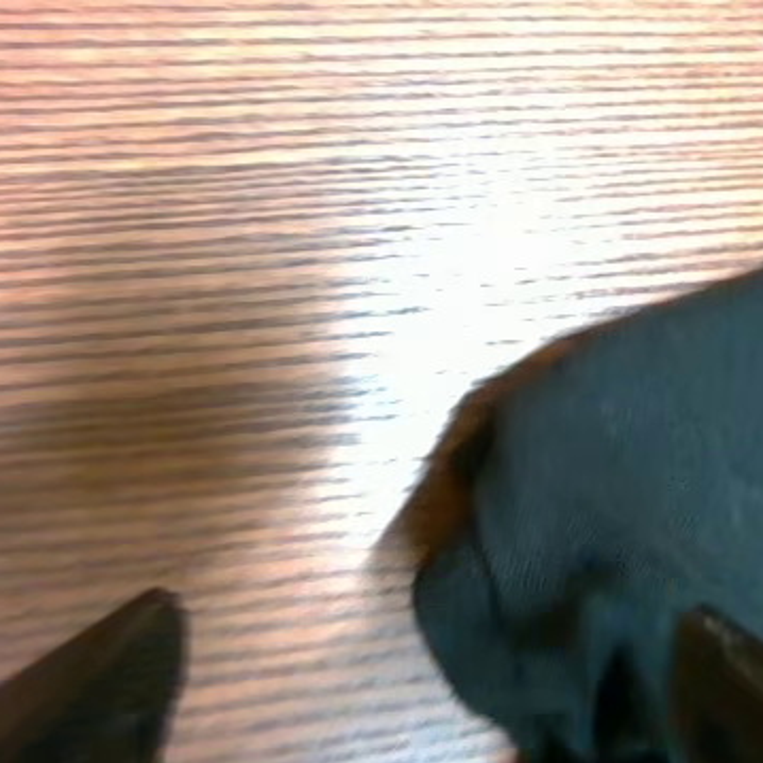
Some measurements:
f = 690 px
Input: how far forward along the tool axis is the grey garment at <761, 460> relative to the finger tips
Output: 4.9 cm
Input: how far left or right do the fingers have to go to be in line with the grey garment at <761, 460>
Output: right 6.9 cm
